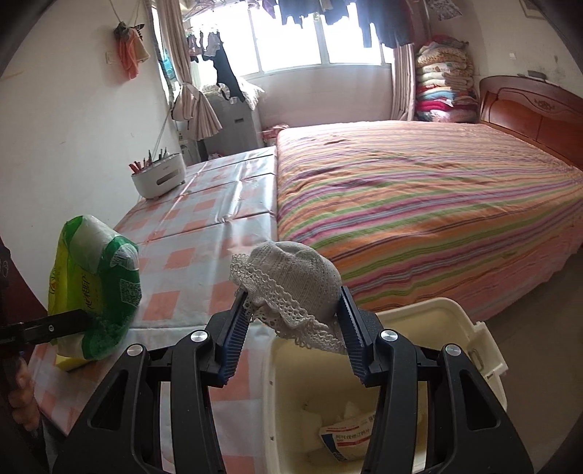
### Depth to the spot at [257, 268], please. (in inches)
4.1

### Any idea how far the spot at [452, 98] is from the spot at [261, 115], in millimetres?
2149

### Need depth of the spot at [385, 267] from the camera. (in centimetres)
31.0

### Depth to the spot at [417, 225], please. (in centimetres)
32.2

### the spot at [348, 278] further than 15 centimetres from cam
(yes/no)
yes

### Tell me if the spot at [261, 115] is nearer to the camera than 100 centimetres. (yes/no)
no

